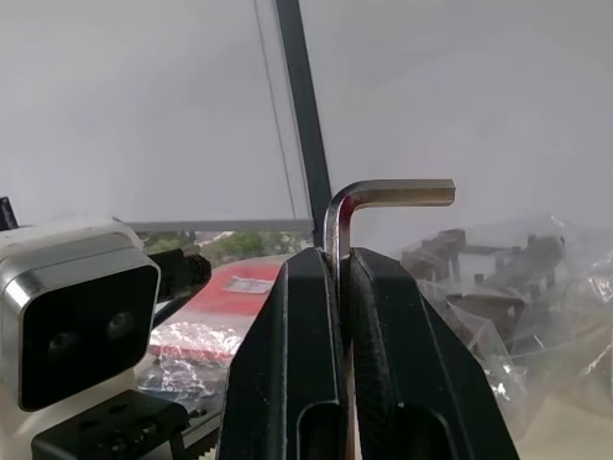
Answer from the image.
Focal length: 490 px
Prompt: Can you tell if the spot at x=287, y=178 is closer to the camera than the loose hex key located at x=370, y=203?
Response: no

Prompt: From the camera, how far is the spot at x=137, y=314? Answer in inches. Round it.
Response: 6in

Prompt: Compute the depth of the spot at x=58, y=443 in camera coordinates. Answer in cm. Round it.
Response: 13cm

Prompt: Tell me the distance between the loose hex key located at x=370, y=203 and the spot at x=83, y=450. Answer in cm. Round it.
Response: 10cm

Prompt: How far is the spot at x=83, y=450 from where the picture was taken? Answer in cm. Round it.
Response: 13cm

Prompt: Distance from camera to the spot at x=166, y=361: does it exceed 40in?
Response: no

